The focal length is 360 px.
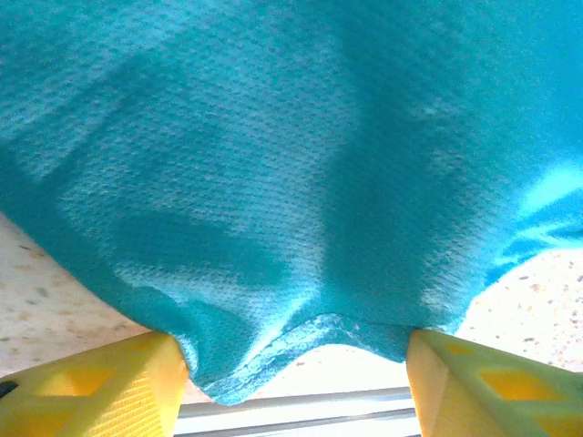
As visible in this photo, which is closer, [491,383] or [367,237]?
[491,383]

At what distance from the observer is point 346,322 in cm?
10.4

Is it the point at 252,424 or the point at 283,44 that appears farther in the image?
the point at 252,424

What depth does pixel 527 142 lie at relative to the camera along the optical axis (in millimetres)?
83

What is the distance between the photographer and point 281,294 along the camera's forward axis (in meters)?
0.092

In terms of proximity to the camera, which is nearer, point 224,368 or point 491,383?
point 491,383

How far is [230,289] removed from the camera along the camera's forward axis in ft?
0.281

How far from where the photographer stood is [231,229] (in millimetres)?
79

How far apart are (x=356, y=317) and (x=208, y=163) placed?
0.063 meters

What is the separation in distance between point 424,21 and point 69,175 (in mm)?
71

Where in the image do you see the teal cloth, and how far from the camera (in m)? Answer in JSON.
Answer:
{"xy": [273, 183], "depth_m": 0.077}

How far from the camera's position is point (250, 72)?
0.063 meters

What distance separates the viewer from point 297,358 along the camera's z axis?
0.351ft

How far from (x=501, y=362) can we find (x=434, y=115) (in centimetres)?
5.2

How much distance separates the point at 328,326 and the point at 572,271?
0.340ft

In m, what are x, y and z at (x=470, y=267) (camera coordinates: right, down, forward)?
(0.047, 0.013, 0.093)

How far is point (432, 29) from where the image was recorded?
2.56 inches

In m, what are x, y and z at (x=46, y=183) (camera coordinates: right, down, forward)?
(-0.044, -0.006, 0.063)
